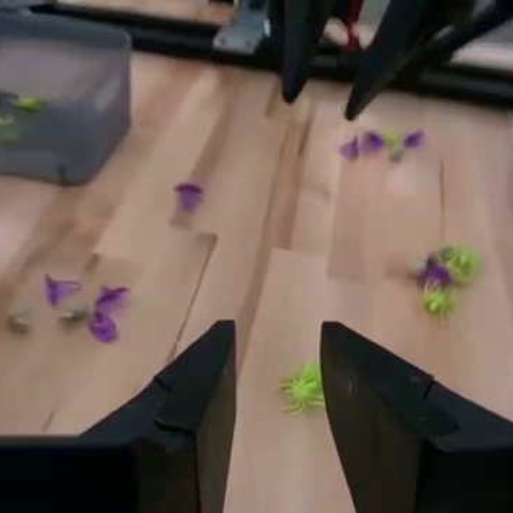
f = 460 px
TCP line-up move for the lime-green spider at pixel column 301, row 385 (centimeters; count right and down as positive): 2.8, 11.1
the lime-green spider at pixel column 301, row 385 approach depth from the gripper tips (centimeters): 14.0
